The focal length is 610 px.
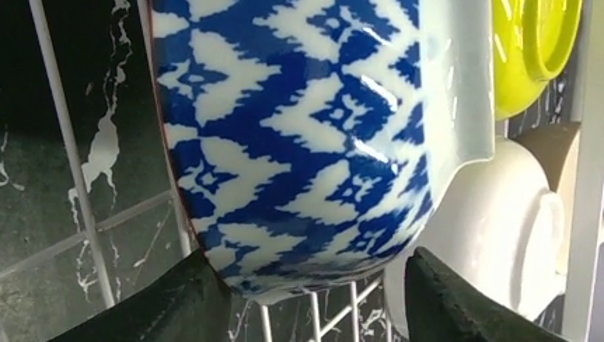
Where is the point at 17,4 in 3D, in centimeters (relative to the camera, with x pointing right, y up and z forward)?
(-7.8, 4.6, 17.0)

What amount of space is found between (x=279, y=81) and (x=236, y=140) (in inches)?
0.45

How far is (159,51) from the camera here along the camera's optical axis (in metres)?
0.093

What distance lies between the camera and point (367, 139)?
0.325ft

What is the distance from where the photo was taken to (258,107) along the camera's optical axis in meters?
0.093

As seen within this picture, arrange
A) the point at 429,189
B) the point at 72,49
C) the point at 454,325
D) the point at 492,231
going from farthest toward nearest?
the point at 492,231, the point at 72,49, the point at 429,189, the point at 454,325

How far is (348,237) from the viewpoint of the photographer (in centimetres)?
10.8

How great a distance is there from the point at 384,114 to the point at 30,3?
121 mm

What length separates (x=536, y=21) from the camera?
0.213m

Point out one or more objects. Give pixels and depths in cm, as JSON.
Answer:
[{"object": "blue-white bowl", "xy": [303, 66], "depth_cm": 9.4}]

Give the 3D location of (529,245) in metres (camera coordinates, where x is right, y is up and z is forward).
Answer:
(0.096, -0.032, 0.252)

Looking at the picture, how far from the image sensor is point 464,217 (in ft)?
0.814

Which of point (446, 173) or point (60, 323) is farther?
point (60, 323)

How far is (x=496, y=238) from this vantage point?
24.7 cm

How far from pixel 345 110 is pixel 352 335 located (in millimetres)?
270

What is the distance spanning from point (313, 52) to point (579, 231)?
0.270m

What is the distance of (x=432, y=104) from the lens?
109 mm

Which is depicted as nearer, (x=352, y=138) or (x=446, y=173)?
(x=352, y=138)
